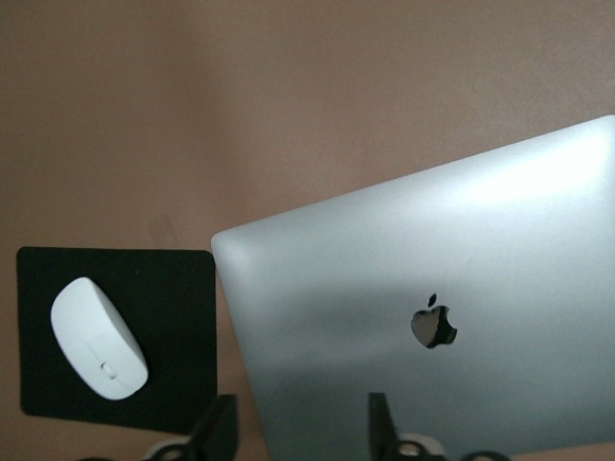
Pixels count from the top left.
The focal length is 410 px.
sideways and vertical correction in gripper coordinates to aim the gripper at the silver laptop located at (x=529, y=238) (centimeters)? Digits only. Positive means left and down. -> [-14.6, -6.6]
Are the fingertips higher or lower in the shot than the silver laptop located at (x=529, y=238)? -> lower
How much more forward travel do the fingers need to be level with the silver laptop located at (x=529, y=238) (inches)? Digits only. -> 4.6
